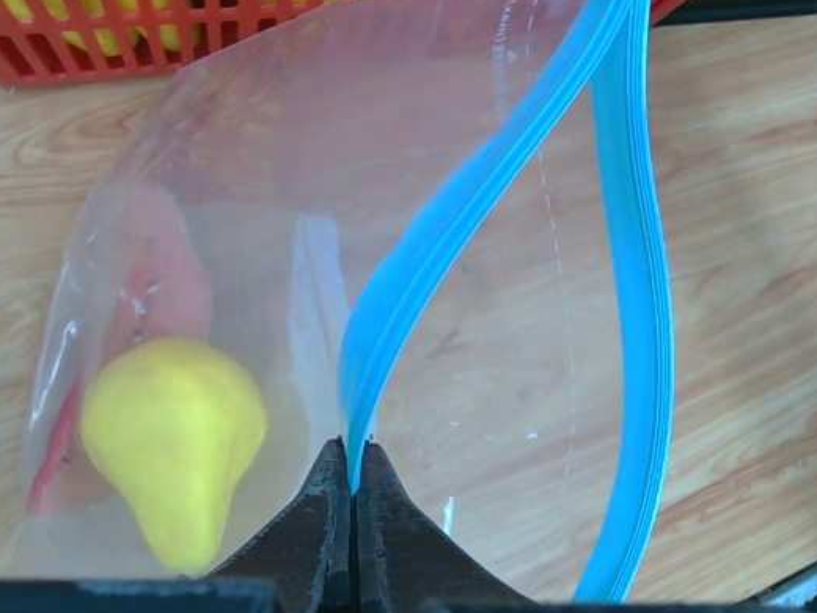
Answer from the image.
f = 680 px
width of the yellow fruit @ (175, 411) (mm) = 68
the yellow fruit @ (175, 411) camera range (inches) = 10.1
